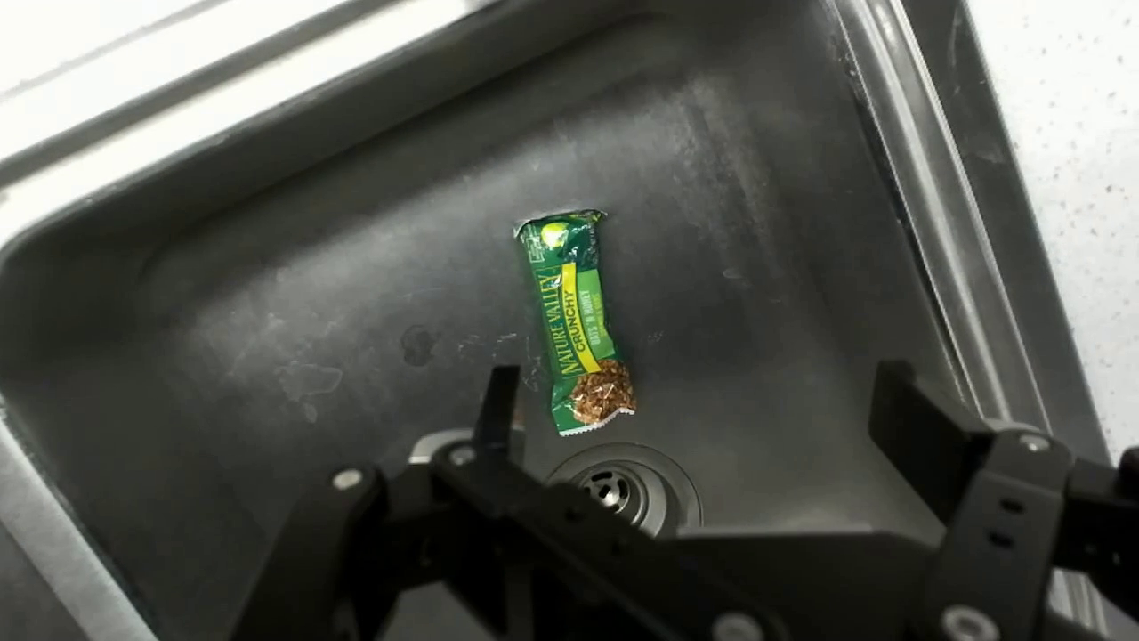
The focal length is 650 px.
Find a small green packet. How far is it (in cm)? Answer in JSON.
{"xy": [591, 397], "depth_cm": 38.7}
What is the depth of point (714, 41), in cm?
35.5
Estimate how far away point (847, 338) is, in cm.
38.0
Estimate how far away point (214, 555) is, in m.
0.319
